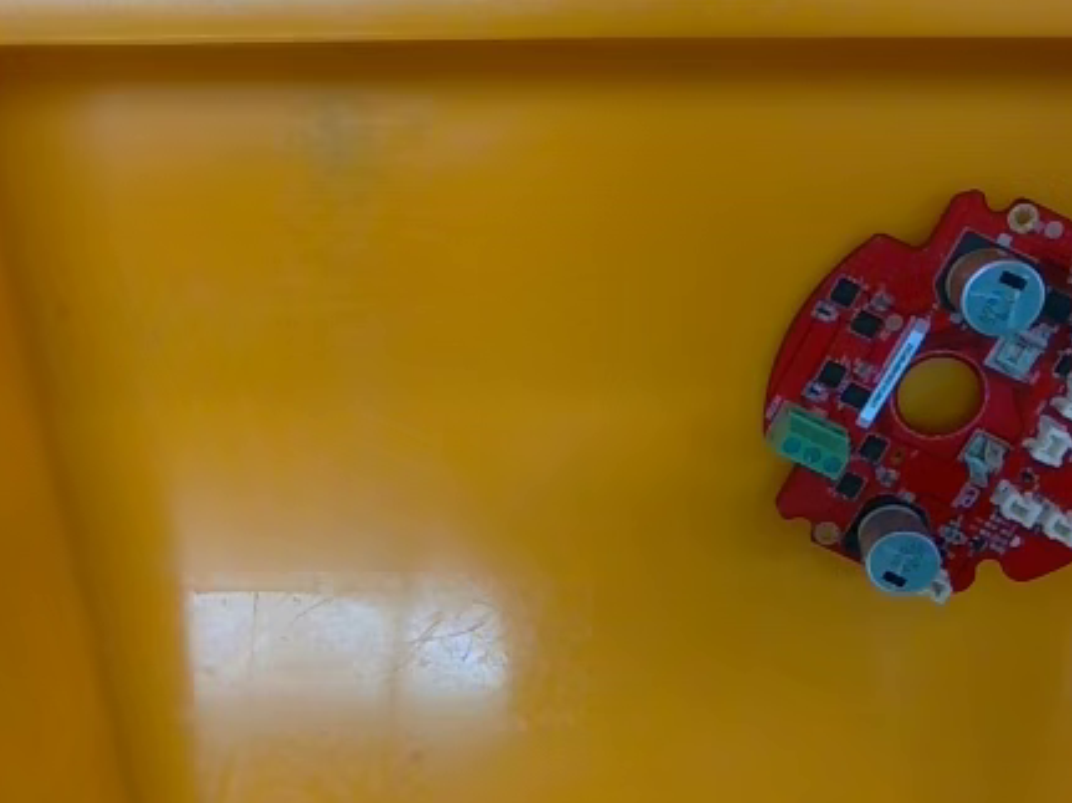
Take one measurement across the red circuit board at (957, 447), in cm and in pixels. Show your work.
Actual span ≈ 9.5 cm
Edge pixels: (957, 197), (957, 590)
Span in the image = 590 - 197 = 393 px
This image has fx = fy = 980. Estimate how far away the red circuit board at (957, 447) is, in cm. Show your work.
Distance = focal length × actual span / span in the image = 980 × 9.5 / 393 = 23.7 cm
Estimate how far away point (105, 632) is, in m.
0.258
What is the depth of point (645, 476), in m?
0.238
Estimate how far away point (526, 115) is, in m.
0.206
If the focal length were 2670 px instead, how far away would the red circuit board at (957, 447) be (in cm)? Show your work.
Distance = focal length × actual span / span in the image = 2670 × 9.5 / 393 = 64.5 cm
